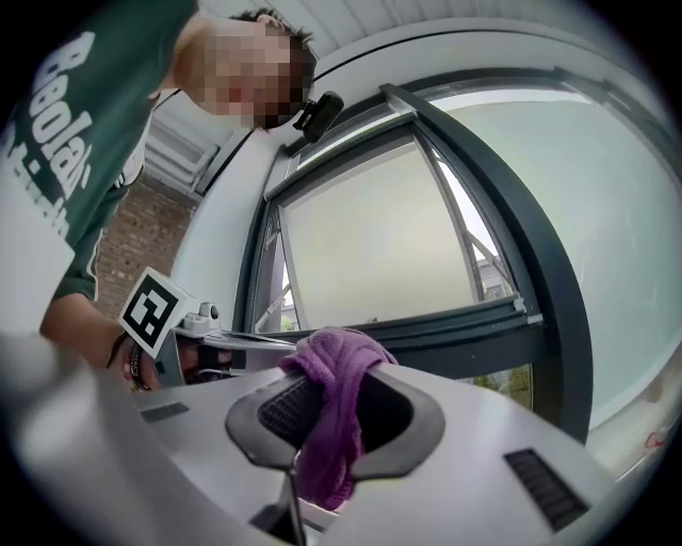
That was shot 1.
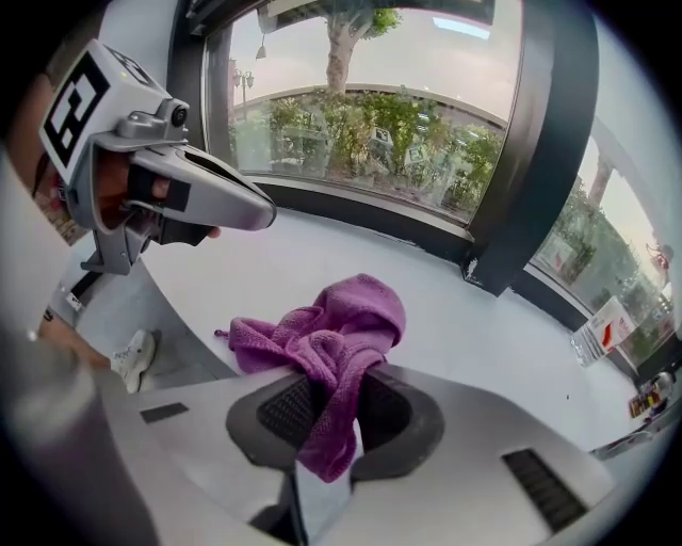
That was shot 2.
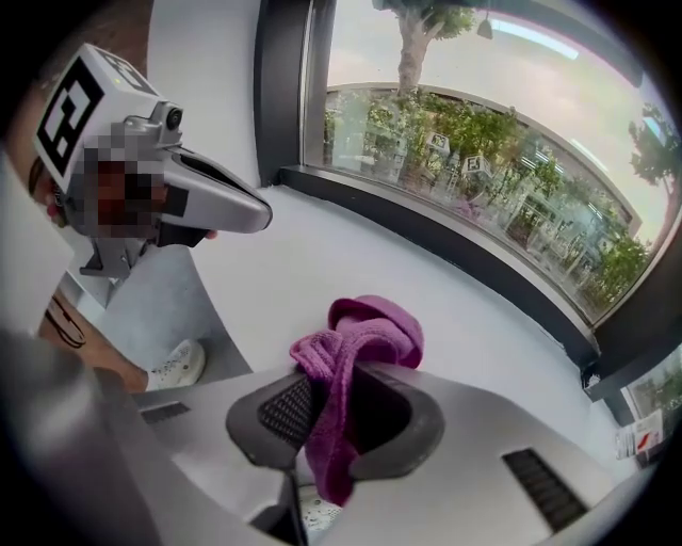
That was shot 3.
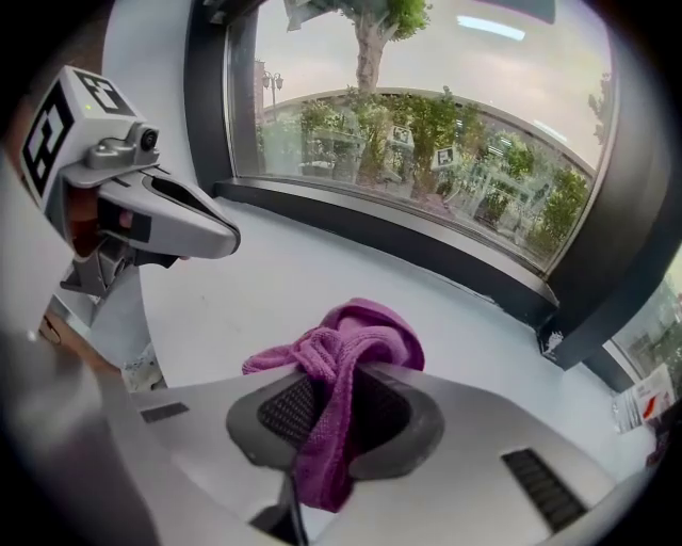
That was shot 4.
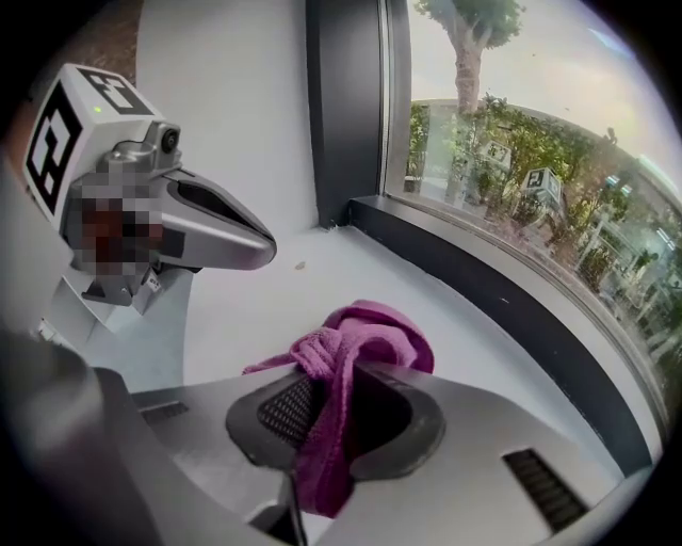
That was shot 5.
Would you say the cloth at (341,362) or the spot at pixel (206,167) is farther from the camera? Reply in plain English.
My answer is the spot at pixel (206,167).
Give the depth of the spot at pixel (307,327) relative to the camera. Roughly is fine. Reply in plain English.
Depth: 15cm.
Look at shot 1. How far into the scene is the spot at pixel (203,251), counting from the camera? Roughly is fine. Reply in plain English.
The camera is 52cm from the spot at pixel (203,251).
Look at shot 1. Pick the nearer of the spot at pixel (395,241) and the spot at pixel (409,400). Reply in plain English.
The spot at pixel (409,400) is closer.
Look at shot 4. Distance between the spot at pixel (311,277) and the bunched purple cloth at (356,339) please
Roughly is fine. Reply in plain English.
The distance is about 11cm.
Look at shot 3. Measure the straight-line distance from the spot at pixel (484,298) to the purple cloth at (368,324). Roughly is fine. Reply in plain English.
Estimated: 21cm.
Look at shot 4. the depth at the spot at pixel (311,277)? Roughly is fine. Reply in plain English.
That's 19cm.
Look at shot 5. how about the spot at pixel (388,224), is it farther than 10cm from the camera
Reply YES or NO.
YES
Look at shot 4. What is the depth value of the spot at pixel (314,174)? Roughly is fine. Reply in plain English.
33cm, roughly.
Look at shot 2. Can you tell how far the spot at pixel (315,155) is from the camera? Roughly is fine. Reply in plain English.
Looks like 34cm.
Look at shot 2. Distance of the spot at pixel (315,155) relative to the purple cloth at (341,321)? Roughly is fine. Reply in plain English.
Roughly 40cm.
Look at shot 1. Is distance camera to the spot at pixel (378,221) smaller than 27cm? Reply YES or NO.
NO
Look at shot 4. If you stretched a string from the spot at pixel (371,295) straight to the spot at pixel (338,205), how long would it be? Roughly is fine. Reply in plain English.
I'd say 15cm.
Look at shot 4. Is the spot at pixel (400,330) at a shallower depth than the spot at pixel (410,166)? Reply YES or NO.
YES
